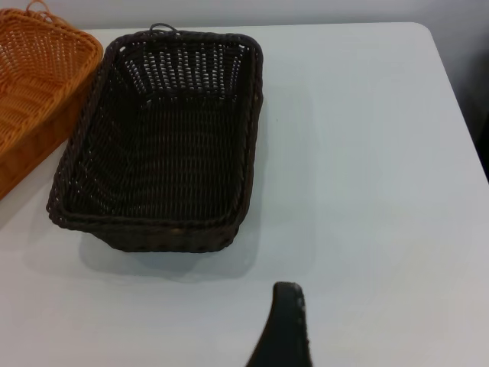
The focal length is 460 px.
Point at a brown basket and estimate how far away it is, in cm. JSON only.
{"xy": [153, 176], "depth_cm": 59.4}
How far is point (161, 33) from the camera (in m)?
0.62
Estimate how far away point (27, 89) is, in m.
0.72
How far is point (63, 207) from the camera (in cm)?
46.5
